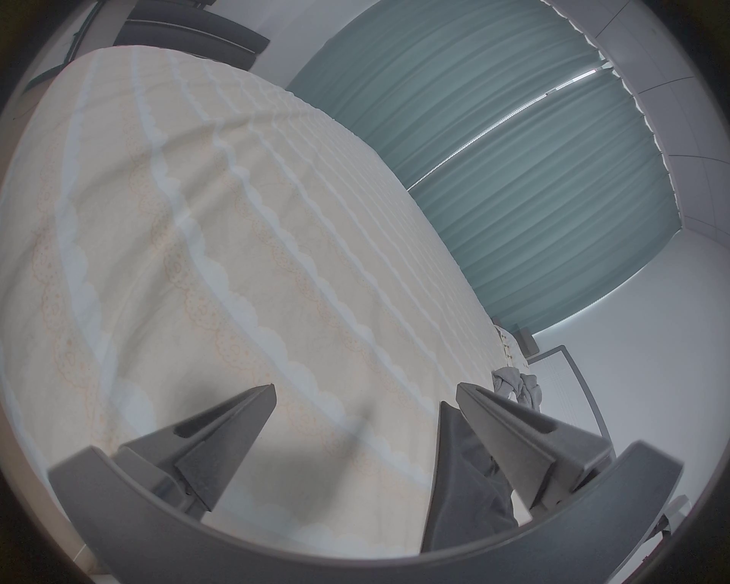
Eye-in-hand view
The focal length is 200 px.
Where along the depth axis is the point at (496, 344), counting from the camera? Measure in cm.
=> 93.1
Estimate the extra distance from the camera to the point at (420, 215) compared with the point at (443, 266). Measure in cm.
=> 30.4
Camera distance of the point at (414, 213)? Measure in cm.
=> 87.0
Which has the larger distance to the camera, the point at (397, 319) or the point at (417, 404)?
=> point at (397, 319)
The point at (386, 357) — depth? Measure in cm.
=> 19.4
